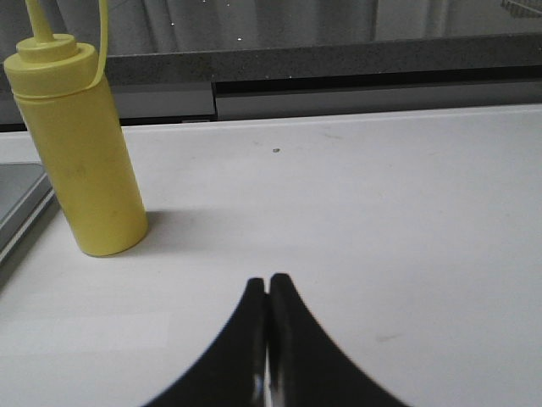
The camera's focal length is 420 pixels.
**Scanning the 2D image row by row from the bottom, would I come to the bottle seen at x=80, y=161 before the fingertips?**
No

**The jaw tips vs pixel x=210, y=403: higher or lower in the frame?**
Higher

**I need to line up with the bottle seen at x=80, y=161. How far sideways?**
Left 0.138 metres

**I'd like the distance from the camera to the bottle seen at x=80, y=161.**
0.300 metres

